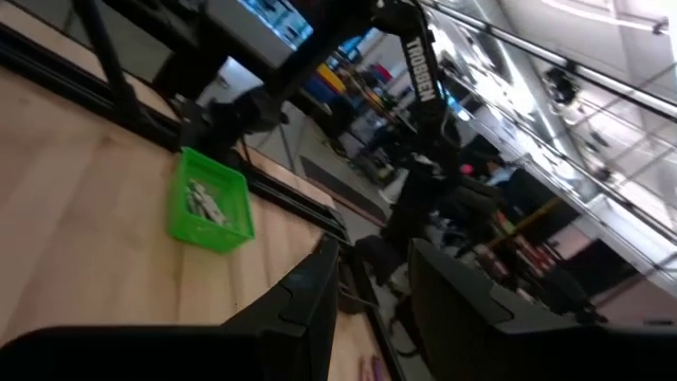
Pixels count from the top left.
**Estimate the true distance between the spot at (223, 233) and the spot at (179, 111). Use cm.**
33.5 cm

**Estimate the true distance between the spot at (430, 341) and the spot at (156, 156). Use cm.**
57.8 cm

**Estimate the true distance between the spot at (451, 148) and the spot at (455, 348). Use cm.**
42.9 cm

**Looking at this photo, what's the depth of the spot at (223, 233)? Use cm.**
47.7 cm

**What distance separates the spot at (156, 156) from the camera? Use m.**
0.553 m

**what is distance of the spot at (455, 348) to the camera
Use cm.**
6.9 cm

